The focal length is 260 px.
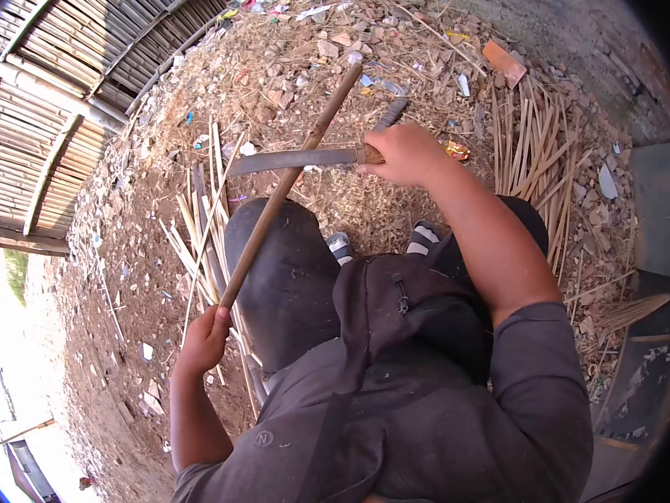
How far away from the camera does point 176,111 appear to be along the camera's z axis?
970 millimetres

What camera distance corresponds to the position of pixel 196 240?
844 mm

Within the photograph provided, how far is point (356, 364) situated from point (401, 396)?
0.080 meters

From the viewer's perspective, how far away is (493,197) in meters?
0.281

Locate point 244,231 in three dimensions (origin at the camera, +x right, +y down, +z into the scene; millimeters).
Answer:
(-147, -33, 403)

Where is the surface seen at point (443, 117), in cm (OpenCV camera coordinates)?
(40.1, -47.6, 78.1)

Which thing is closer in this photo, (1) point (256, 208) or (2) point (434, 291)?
(2) point (434, 291)

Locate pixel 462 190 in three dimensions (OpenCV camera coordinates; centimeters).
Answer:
(16.5, -7.6, 29.6)

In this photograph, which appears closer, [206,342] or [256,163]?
[206,342]

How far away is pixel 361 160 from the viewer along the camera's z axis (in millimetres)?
383

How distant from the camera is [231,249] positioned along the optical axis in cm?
41.2

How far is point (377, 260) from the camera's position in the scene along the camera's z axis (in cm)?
35.2

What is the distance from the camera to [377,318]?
26.6 centimetres

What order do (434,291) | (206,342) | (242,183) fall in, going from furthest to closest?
(242,183), (206,342), (434,291)

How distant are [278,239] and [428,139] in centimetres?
27.3

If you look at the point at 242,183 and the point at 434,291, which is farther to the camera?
the point at 242,183

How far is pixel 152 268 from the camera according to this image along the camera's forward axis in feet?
3.004

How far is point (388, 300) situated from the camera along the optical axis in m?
0.284

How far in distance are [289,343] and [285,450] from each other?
0.223m

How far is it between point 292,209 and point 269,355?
259 millimetres

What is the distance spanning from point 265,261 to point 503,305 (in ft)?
1.142

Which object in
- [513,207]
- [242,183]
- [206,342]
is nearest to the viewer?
[513,207]

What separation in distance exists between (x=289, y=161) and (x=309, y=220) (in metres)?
0.109
